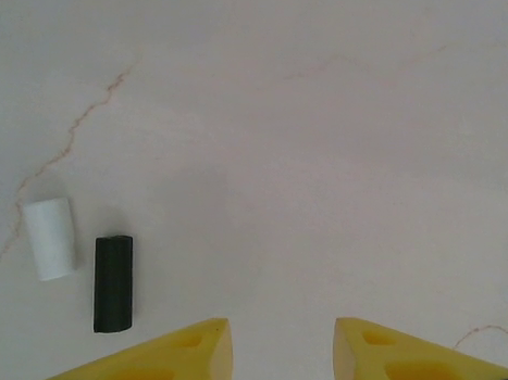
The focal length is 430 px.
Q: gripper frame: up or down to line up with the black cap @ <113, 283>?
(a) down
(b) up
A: (a) down
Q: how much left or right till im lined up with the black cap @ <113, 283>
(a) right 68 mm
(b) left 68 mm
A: (b) left 68 mm
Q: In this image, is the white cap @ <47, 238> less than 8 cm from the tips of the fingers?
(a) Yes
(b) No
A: (b) No
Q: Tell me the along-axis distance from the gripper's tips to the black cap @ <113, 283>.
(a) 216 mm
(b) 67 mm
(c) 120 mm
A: (b) 67 mm
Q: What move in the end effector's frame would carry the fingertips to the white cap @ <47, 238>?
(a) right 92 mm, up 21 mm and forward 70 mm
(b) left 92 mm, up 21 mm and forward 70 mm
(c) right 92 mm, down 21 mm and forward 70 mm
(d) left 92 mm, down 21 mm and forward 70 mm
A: (d) left 92 mm, down 21 mm and forward 70 mm
